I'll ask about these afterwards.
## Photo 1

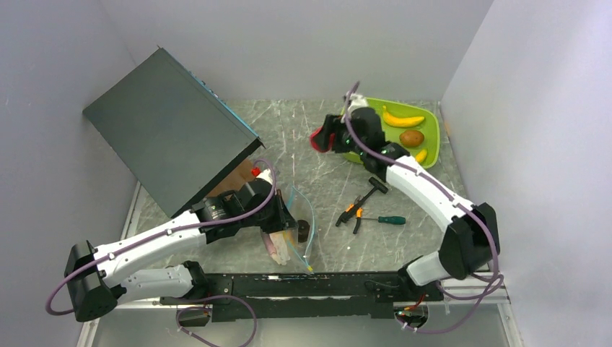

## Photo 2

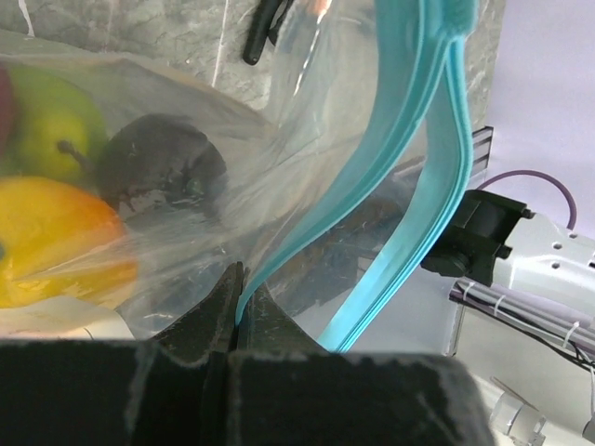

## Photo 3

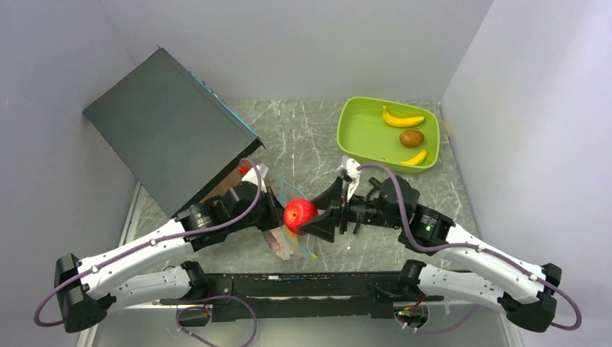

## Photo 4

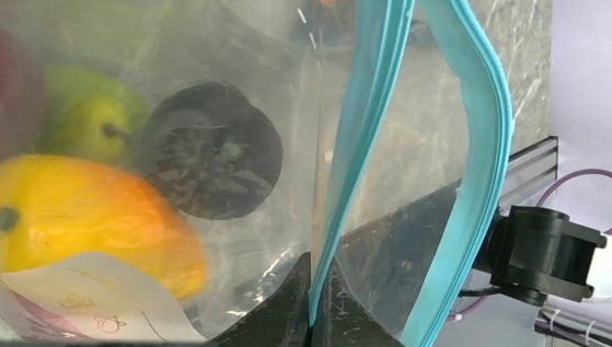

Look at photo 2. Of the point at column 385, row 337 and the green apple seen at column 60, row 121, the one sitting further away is the point at column 385, row 337.
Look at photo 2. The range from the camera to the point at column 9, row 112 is 0.217 meters.
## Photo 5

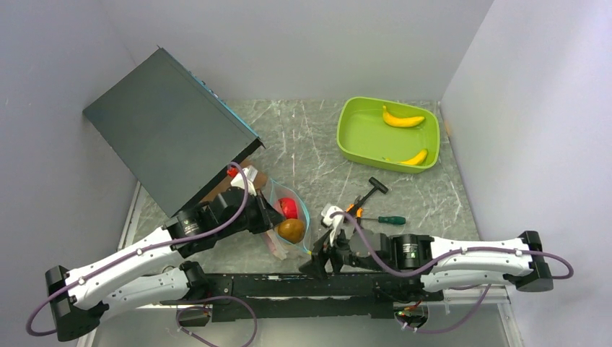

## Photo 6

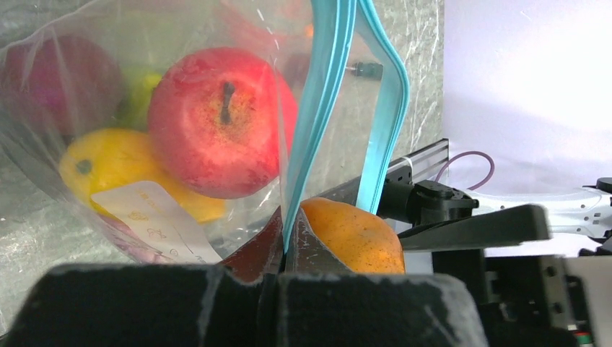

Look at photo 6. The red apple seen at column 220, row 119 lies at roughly 0.151 meters from the camera.
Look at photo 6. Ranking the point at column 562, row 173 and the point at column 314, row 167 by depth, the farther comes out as the point at column 562, row 173.
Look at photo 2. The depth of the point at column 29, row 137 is 0.226 meters.
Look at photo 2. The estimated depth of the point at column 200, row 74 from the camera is 0.277 meters.
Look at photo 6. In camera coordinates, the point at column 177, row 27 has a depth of 0.281 meters.
